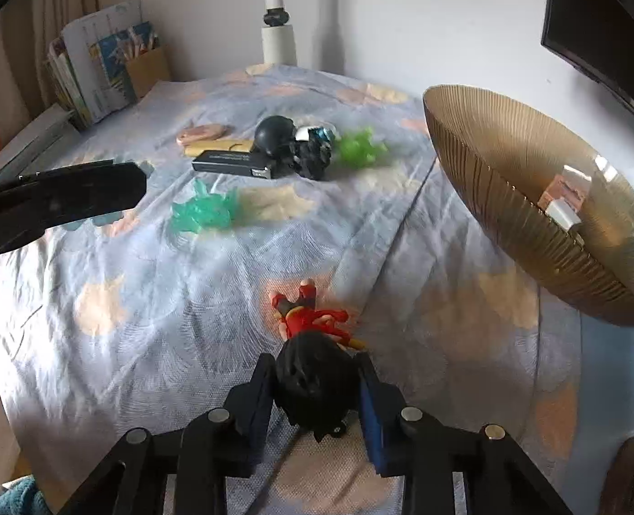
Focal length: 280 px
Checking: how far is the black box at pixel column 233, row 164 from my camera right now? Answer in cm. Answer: Around 22.3 centimeters.
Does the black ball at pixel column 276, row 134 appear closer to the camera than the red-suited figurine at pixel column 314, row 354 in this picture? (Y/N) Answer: N
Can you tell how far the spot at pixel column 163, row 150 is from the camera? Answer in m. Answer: About 0.280 meters from the camera.
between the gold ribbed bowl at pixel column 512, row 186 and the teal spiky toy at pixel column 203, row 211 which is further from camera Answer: The teal spiky toy is deeper.
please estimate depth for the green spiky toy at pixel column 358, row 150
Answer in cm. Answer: The depth is 21.8 centimeters.
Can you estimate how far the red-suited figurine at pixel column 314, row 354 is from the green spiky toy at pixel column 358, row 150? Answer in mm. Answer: Close to 177 millimeters.
